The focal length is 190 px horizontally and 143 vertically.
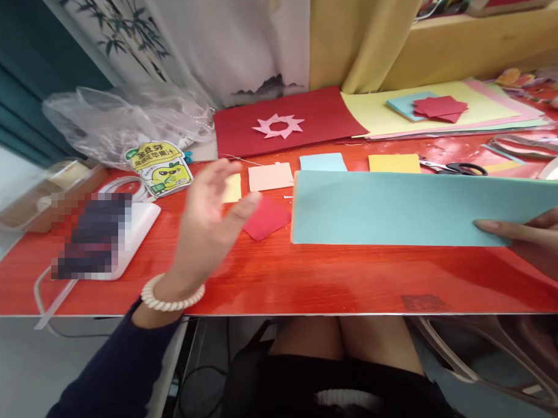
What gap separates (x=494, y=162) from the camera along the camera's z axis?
1.031 ft

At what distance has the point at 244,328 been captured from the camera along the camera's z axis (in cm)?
86.4

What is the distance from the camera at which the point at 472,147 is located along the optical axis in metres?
0.34

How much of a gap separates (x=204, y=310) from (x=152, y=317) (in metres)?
0.06

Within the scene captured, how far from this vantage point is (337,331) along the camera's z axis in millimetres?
357

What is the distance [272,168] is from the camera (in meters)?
0.37

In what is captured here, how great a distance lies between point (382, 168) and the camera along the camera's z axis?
0.33 meters

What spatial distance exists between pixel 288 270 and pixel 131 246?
235mm

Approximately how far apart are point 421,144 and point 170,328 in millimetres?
537

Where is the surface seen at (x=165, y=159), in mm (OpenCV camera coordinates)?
(-221, -127, 380)

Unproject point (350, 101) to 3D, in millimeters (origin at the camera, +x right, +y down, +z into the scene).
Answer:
(170, -339, 473)

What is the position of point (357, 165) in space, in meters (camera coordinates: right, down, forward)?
(0.138, -0.103, 0.347)

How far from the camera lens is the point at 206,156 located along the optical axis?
0.42 meters

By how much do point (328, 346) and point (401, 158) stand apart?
45.4 cm

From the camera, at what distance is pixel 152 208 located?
0.32m

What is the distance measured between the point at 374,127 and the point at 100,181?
1.956ft

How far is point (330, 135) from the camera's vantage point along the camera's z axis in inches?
15.86
